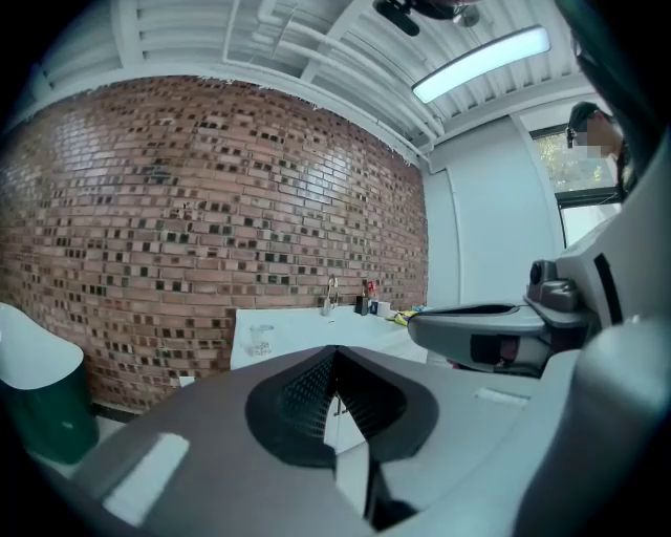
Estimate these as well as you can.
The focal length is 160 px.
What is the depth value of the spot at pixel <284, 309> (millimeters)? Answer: 863 mm.
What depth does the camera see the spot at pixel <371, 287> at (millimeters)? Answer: 1105 mm.
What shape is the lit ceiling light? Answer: The ceiling light is a long, narrow rectangle.
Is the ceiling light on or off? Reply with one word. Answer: On
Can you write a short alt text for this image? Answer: A wide-angle view from a robot or gripper camera shows a brick wall, a white surface with small items on it, and a person near a window.
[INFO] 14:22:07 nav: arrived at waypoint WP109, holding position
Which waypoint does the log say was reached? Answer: The log says waypoint WP109 was reached.
